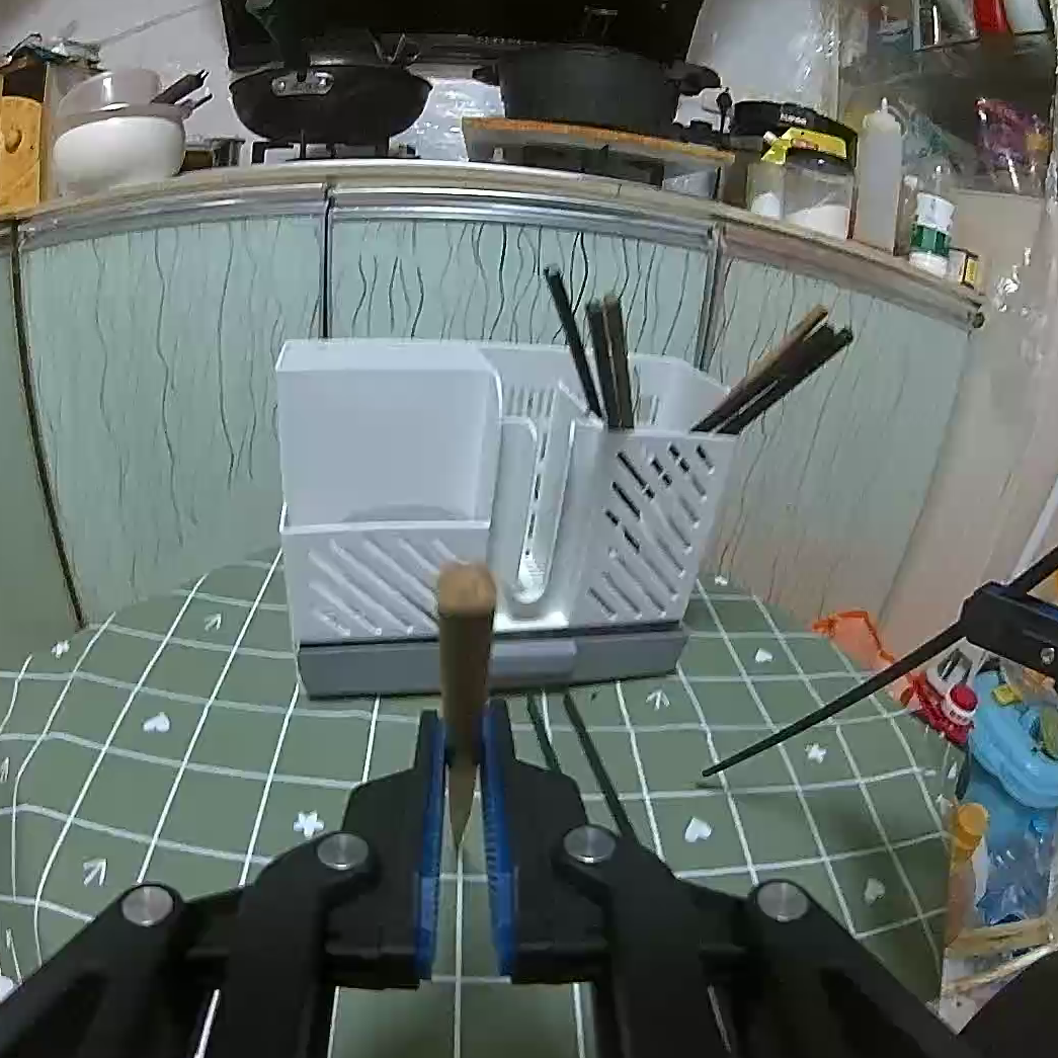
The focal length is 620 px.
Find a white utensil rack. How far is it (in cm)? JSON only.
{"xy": [424, 457], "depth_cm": 30.3}
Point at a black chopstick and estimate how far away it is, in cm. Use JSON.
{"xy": [554, 283], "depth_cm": 24.5}
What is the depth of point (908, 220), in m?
0.614
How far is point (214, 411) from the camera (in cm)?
73.3
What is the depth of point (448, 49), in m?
0.877
